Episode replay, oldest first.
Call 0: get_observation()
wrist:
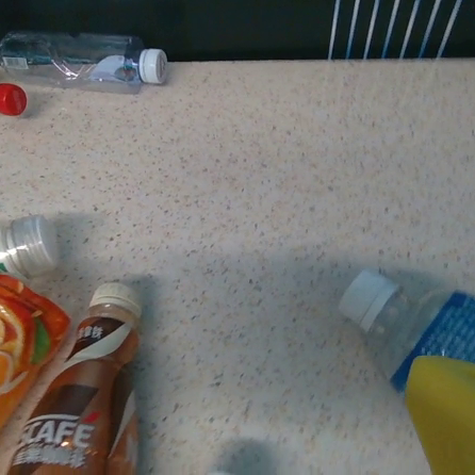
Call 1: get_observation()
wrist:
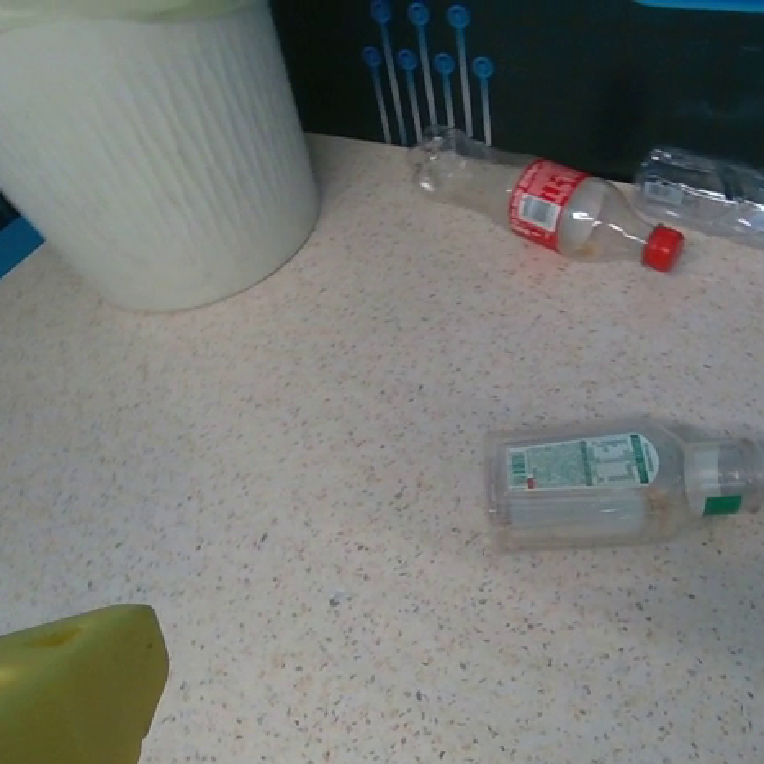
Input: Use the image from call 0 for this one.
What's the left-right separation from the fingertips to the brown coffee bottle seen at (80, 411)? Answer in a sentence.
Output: The sideways correction needed to align the end effector with the brown coffee bottle seen at (80, 411) is 54 millimeters to the left.
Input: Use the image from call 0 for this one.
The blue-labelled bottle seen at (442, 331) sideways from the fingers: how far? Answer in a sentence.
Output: The left/right gap between the gripper fingers and the blue-labelled bottle seen at (442, 331) measures 114 millimeters to the right.
